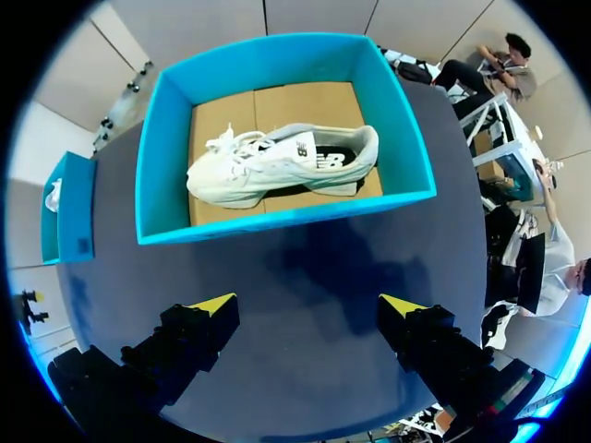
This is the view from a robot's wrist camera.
Question: i need the depth for pixel 241,109
Tell me briefly.
Answer: Measured from the camera, pixel 241,109 is 32.0 centimetres away.

Question: Tell me how far into the scene the white shoe at pixel 278,165 sits, measured from the camera. Tell me briefly.
Answer: From the lens, the white shoe at pixel 278,165 is about 21.2 centimetres away.

Question: I need to know if the box at pixel 278,217 is closer than 40 centimetres to the camera.
Answer: yes

